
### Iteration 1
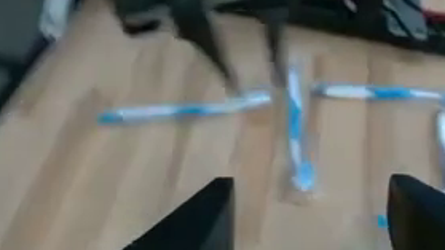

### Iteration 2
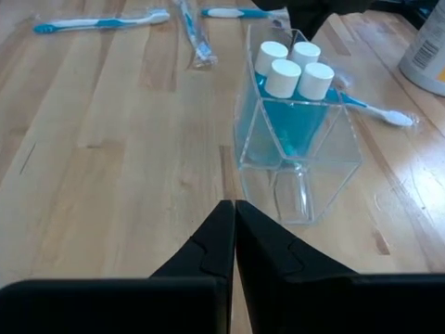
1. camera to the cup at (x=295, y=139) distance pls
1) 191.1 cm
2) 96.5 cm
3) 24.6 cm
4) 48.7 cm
3
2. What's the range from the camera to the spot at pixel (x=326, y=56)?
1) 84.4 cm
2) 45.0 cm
2
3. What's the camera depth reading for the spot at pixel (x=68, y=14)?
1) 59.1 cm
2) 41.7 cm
2
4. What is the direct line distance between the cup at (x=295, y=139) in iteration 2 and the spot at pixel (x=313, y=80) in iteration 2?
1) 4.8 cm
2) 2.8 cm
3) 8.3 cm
1
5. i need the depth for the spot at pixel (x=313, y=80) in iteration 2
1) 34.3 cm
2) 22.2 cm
2
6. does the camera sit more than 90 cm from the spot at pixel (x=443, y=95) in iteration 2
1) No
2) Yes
1
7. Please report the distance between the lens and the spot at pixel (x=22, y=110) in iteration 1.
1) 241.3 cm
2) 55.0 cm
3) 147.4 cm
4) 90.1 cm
2
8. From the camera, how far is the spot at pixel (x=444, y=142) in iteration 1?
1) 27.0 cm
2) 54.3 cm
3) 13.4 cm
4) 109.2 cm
2
